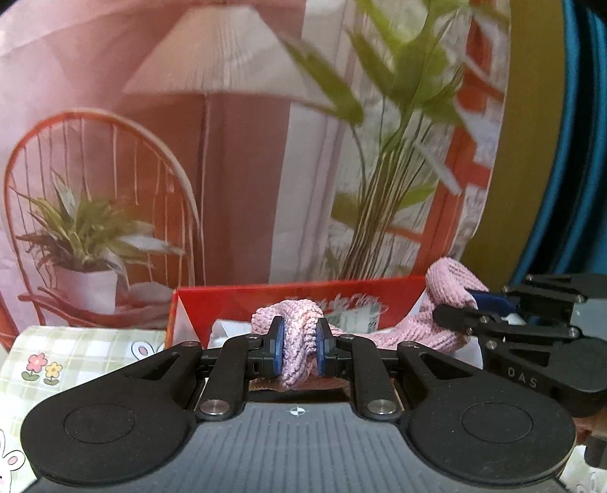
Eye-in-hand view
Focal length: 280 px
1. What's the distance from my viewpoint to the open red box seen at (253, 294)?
Approx. 28.4 cm
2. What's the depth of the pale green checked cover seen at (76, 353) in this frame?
Approx. 29.5 cm
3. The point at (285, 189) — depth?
Approx. 41.0 cm
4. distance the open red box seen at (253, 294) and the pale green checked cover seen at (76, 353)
Approx. 29.8 cm
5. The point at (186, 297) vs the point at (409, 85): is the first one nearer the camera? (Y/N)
Y
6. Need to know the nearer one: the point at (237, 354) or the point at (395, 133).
The point at (237, 354)
